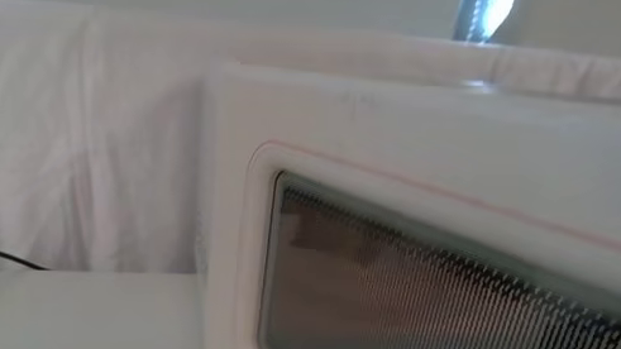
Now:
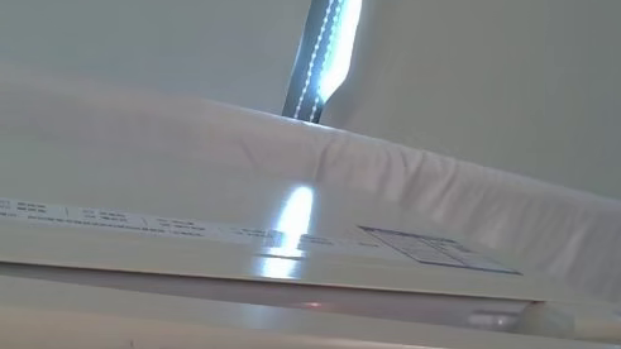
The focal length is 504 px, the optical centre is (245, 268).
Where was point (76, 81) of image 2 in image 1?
[304, 31]
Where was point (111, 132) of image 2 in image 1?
[328, 65]
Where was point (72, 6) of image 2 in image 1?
out of view
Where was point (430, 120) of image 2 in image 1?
[602, 37]
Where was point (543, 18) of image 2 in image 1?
out of view
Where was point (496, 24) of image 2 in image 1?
out of view
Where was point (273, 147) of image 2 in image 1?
[451, 65]
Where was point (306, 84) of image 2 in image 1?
[472, 21]
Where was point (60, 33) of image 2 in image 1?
[272, 9]
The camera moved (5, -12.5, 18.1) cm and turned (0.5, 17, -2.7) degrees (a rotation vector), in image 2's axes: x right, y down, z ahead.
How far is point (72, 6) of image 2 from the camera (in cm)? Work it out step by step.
Match in image 1: out of view, so can't triangulate
Estimated depth ≈ 58.9 cm
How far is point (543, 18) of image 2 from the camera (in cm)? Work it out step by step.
Match in image 1: out of view, so can't triangulate
Estimated depth ≈ 80.8 cm
